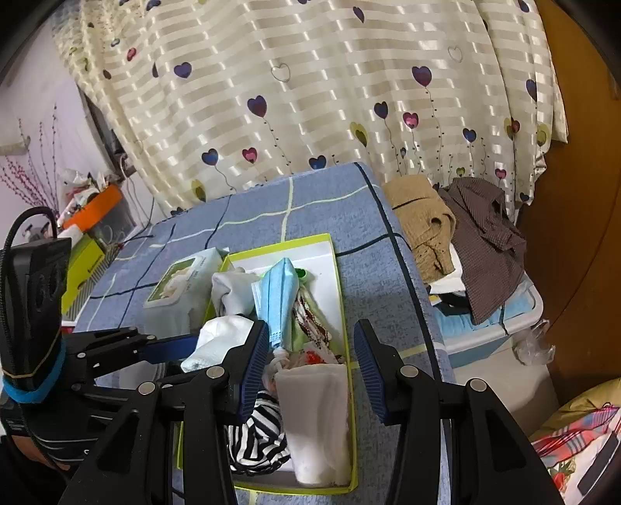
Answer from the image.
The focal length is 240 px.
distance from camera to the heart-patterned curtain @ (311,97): 49.4 cm
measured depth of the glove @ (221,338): 16.1 cm
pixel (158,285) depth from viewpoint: 27.2 cm
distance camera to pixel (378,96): 46.3 cm
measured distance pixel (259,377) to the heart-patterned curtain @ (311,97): 61.5 cm
